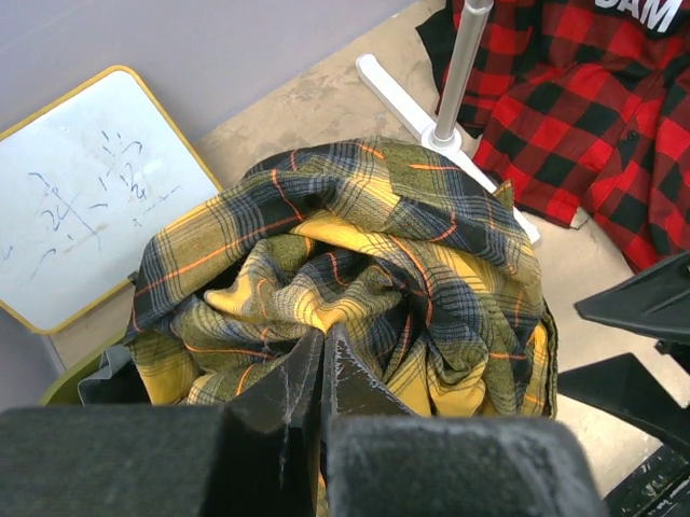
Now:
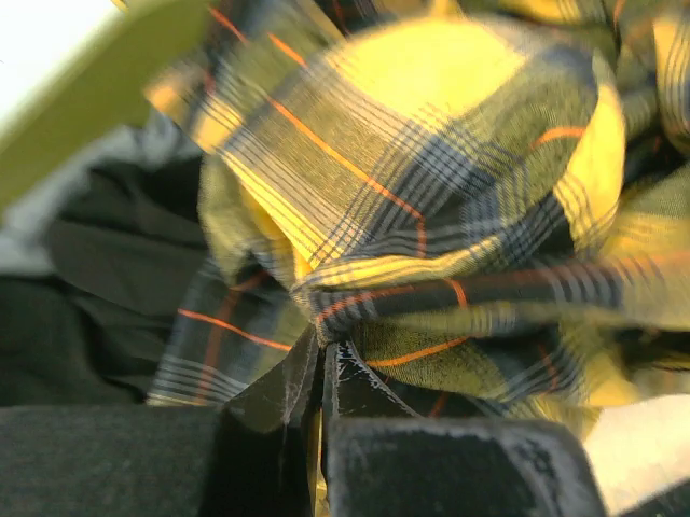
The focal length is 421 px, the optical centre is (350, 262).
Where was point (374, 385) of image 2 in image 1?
on the gripper
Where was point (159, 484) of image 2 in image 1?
on the gripper
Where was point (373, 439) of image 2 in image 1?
on the gripper
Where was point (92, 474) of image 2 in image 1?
on the gripper
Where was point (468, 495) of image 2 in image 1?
on the gripper
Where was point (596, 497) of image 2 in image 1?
on the gripper
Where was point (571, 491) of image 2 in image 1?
on the gripper
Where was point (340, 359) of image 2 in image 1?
on the gripper
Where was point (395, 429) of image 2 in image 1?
on the gripper
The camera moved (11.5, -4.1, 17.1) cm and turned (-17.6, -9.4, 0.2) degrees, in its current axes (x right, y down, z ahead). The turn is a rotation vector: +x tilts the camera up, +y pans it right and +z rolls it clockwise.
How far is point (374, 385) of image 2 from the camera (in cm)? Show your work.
Match in image 1: it moves with the camera, so can't triangulate
Depth by eye ≈ 9.0 cm
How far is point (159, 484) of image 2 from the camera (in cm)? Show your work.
Match in image 1: it moves with the camera, so can't triangulate
Depth by eye ≈ 3.0 cm
